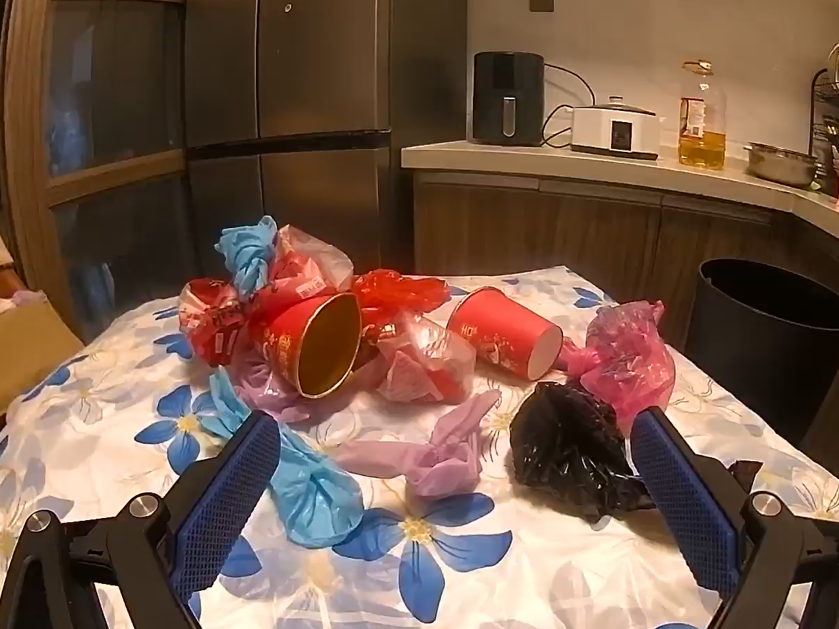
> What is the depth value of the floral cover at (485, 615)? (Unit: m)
about 0.179 meters
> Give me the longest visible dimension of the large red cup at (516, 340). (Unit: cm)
about 9.9 centimeters
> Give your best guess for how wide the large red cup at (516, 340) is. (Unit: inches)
about 2.3 inches
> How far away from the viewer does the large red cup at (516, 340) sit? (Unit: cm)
about 35.1 centimeters
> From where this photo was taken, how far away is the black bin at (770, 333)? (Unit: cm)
about 34.0 centimeters
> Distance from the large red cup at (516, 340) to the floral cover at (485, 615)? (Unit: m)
about 0.219 meters
